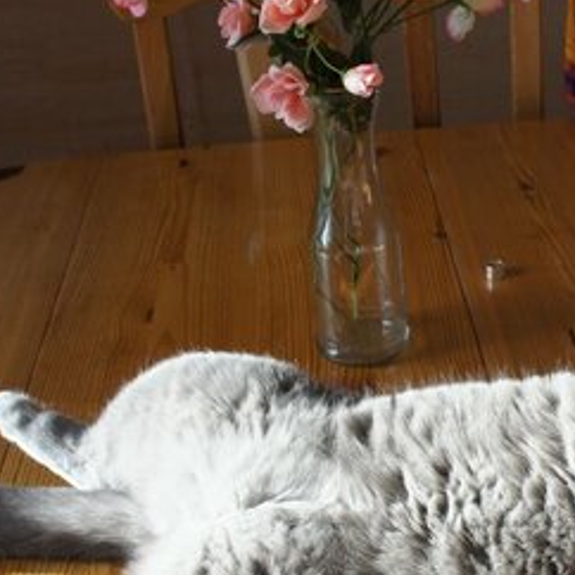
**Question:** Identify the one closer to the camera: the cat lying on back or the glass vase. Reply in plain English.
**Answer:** Pretty sure it's the cat lying on back.

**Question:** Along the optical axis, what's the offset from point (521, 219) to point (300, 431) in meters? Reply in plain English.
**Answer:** That's about -0.375 m.

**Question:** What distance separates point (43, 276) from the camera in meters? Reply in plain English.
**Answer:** Roughly 1.252 m.

